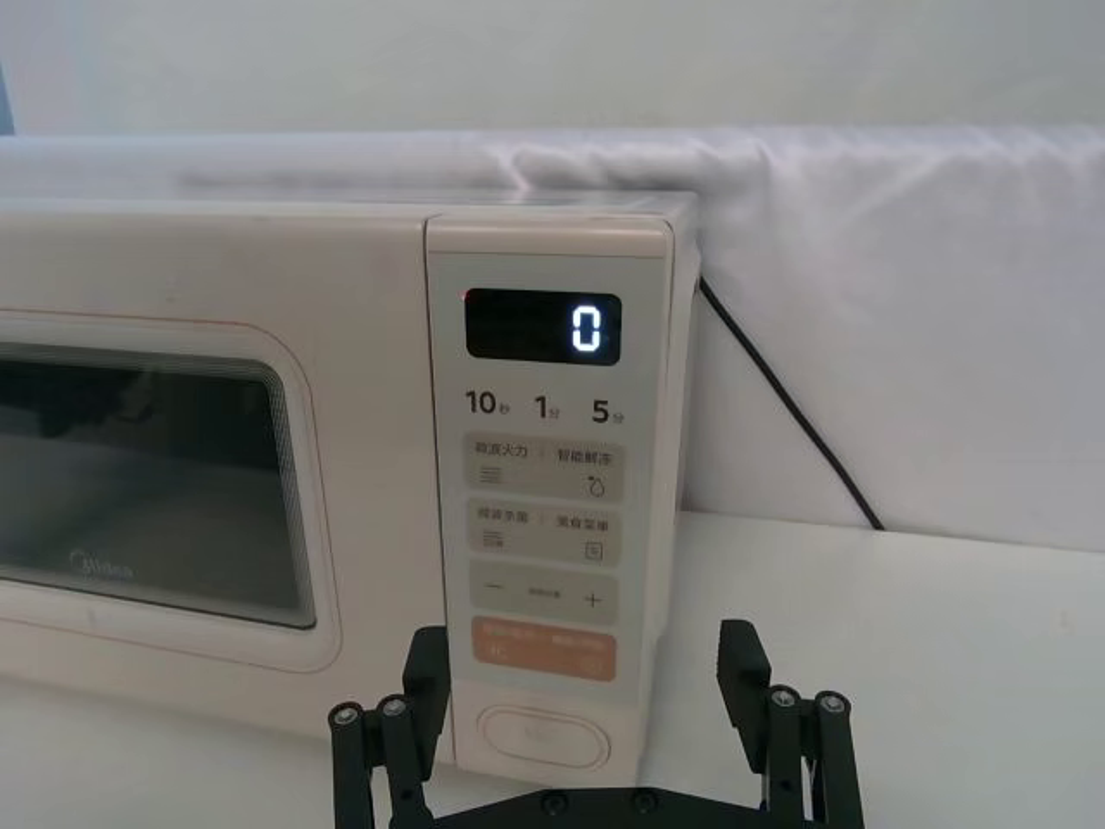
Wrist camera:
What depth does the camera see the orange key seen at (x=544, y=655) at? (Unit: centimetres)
26.9 centimetres

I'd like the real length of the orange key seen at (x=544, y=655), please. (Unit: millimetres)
58 millimetres

